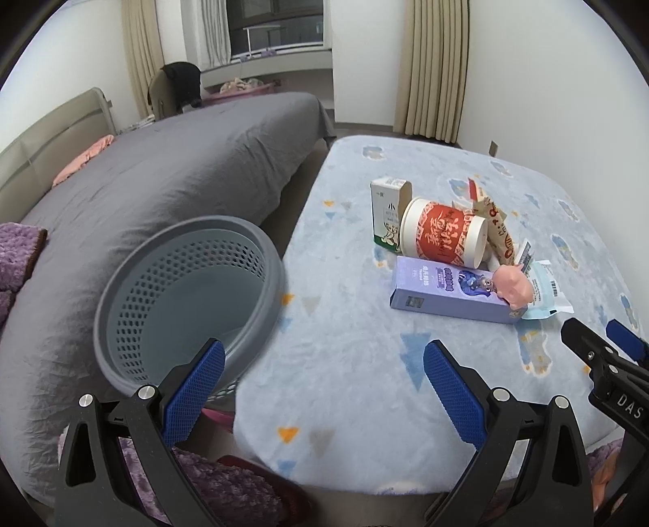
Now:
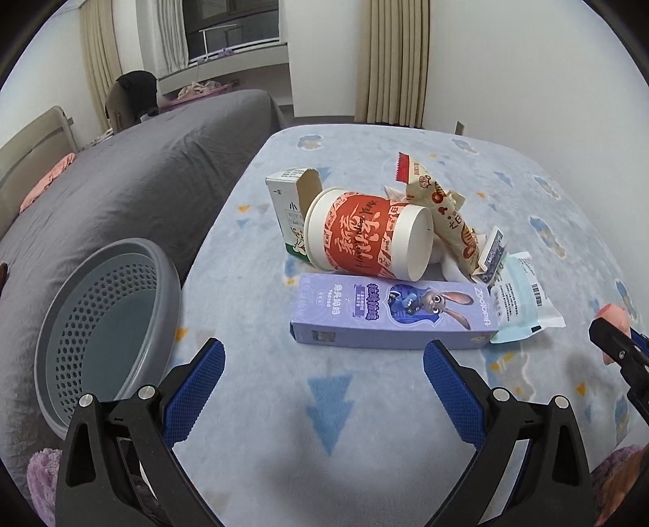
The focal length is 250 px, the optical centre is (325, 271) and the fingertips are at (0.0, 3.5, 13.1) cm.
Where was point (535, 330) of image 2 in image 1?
[552, 313]
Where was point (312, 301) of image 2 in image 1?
[409, 275]
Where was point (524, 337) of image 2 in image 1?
[545, 317]
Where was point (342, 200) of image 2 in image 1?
[430, 207]
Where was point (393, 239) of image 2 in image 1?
[467, 237]
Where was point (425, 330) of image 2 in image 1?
[482, 301]
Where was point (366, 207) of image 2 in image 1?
[448, 214]
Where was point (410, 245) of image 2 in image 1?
[477, 243]
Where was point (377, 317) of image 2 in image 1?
[452, 289]
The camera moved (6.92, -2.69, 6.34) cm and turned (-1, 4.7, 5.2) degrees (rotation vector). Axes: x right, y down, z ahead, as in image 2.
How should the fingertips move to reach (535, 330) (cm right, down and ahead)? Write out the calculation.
Same point in image 1: (552, 313)
Lens distortion: too large to triangulate
Depth by eye ≈ 14.1 cm
Right of the camera ≈ 16.7 cm
Down from the camera ≈ 4.7 cm
Offset = (right, down, depth) - fingertips = (16.7, 4.7, 14.1) - (0.0, 3.5, 13.1) = (16.7, 1.2, 1.0) cm
Is that point where the fingertips would close? no
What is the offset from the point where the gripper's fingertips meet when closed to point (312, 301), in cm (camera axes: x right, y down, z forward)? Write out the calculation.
Same point in image 1: (409, 275)
Lens distortion: small
Corrected for the turn = (409, 275) rotated by (1, -4.7, -5.2) degrees = (387, 264)
Parallax in x = 387 - 312 = 75 px
Pixels from centre = 387 - 325 = 62 px
Depth = (focal length · move right - pixels from centre · move ahead) / parallax = (250 · 6.92 - 62 · 6.34) / 75 = (1730 - 393.08) / 75 = 1336.92 / 75 = 17.8 cm
Right of the camera = (x - centre x) · depth / focal length = (312 - 325) · 17.8 / 250 = -0.9 cm
Down from the camera = (y - centre y) · depth / focal length = (301 - 271) · 17.8 / 250 = 2.1 cm
Offset = (right, down, depth) - fingertips = (-0.9, 2.1, 17.8) - (0.0, 3.5, 13.1) = (-0.9, -1.4, 4.7) cm
Is that point where the fingertips would close? no
